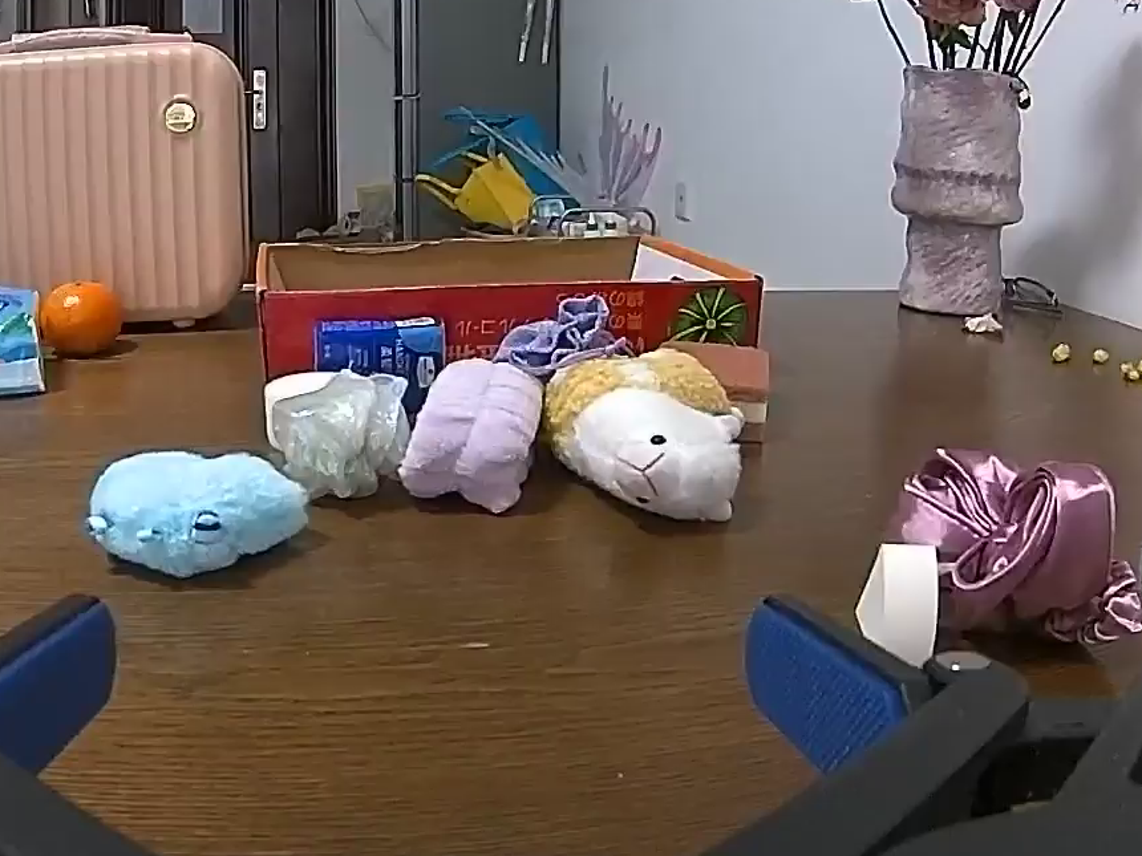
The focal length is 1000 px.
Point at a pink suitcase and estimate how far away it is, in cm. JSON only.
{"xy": [89, 163], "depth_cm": 76.2}
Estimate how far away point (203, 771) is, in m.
0.261
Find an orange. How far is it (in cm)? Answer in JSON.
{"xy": [81, 319], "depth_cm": 71.7}
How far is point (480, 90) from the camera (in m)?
3.335
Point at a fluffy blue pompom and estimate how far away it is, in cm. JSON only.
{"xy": [185, 516], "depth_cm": 36.8}
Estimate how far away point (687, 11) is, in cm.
214.1
